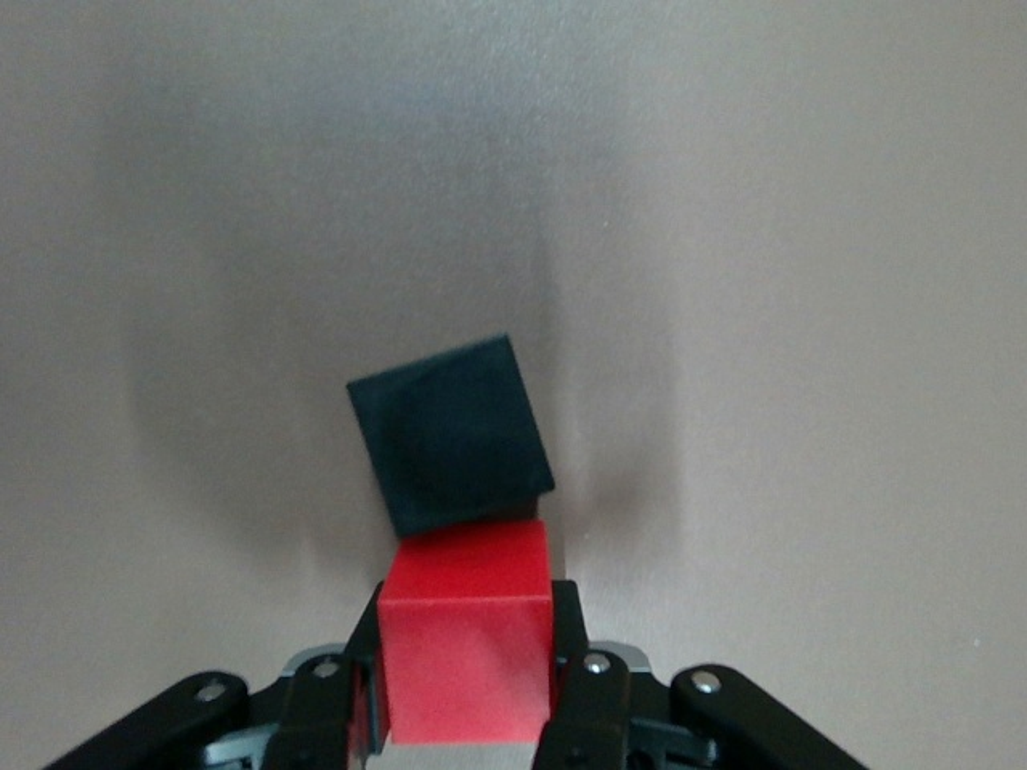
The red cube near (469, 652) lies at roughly 118 mm from the camera.
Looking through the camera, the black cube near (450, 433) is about 125 mm away.
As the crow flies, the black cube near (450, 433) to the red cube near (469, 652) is 42 mm.
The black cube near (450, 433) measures 34 mm across.
